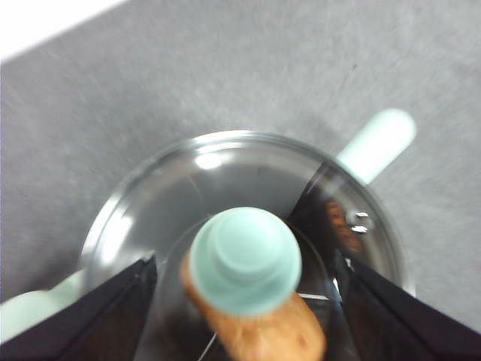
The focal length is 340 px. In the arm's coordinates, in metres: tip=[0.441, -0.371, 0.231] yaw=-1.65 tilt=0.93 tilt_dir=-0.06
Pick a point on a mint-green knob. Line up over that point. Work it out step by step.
Mint-green knob: at (246, 260)
Spot straight below the gripper: (249, 268)
Offset right in the image ≈ -0.001 m
Offset up in the image ≈ 0.003 m
Image right, in the arm's axes = (cos(yaw), sin(yaw)) = (cos(-1.65), sin(-1.65)) = (-0.079, -0.997)
Image up, in the arm's axes = (-sin(yaw), cos(yaw)) = (0.997, -0.079)
Move = offset right * image right + offset up * image up = -0.001 * (-0.079, -0.997) + 0.003 * (0.997, -0.079) = (0.003, 0.001) m
Goal = tip + move = (0.441, -0.371) + (0.003, 0.001) = (0.444, -0.370) m
Length of the move = sqrt(0.003^2 + 0.001^2) = 0.003 m
Lined up to begin with (within 0.02 m)? 0.003 < 0.02, so yes
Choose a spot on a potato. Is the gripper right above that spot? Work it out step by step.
Potato: at (260, 332)
Spot straight below the gripper: (249, 268)
Offset right in the image ≈ 0.004 m
Offset up in the image ≈ -0.014 m
Image right, in the arm's axes = (cos(yaw), sin(yaw)) = (cos(-1.65), sin(-1.65)) = (-0.079, -0.997)
Image up, in the arm's axes = (-sin(yaw), cos(yaw)) = (0.997, -0.079)
Move = offset right * image right + offset up * image up = 0.004 * (-0.079, -0.997) + (-0.014) * (0.997, -0.079) = (-0.014, -0.003) m
Goal = tip + move = (0.441, -0.371) + (-0.014, -0.003) = (0.427, -0.374) m
Length of the move = sqrt((-0.014)^2 + (-0.003)^2) = 0.014 m
Lined up (within 0.02 m)? 0.014 < 0.02, so yes
